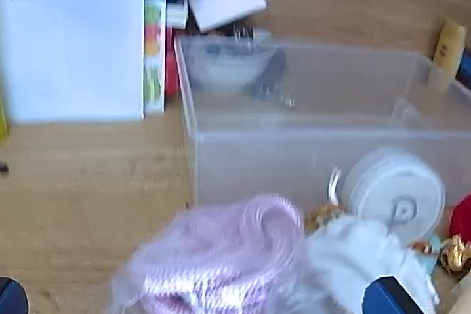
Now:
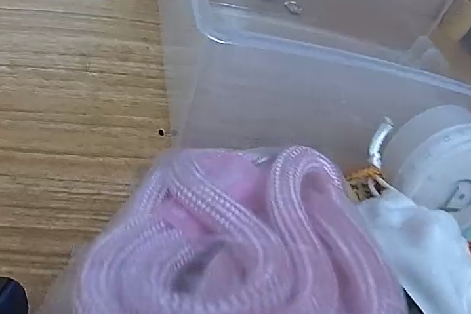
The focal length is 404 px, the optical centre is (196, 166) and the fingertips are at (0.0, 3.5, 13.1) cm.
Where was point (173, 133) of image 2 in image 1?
[194, 204]
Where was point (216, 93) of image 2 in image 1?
[217, 175]
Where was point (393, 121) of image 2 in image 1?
[342, 167]
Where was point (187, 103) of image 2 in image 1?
[196, 184]
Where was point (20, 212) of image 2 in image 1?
[99, 258]
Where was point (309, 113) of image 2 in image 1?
[293, 177]
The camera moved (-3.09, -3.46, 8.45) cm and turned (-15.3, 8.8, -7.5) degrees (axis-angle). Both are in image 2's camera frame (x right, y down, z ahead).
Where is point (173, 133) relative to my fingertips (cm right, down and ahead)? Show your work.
In image 1: (194, 204)
Lens distortion: small
Corrected for the turn = (194, 204) rotated by (15.3, -8.8, 7.5) degrees = (133, 90)
Disparity in y = 90 - 133 = -43 px
Pixels from centre = 90 - 166 = -76 px
Depth = (focal length * move down - pixels from centre * move ahead) / disparity = (404 * (-3.46) - (-76) * 8.45) / (-43) = (-1397.84 - (-642.2)) / (-43) = -755.64 / (-43) = 17.6 cm
Right of the camera = (x - centre x) * depth / focal length = (173 - 196) * 17.6 / 404 = -1.0 cm
Down from the camera = (y - centre y) * depth / focal length = (133 - 166) * 17.6 / 404 = -1.4 cm
From the fingertips = (right, down, depth) - fingertips = (-1.0, -1.4, 17.6) - (0.0, 3.5, 13.1) = (-1.0, -4.9, 4.5) cm
Would the fingertips close on that exact spot? no
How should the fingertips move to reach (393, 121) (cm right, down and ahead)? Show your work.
In image 1: (342, 167)
Lens distortion: too large to triangulate
Depth ~ 16.5 cm
Right of the camera ~ 8.8 cm
Down from the camera ~ -2.0 cm
From the fingertips = (right, down, depth) - fingertips = (8.8, -2.0, 16.5) - (0.0, 3.5, 13.1) = (8.8, -5.5, 3.4) cm
Would the fingertips close on that exact spot? no
